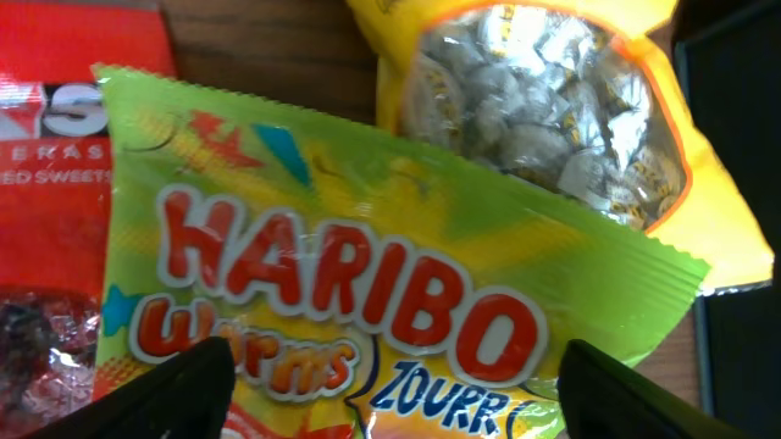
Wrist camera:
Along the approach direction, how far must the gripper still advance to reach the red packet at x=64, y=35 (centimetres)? approximately 4.8 cm
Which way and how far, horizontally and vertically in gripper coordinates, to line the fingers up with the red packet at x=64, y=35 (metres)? left 0.089 m; up 0.070 m
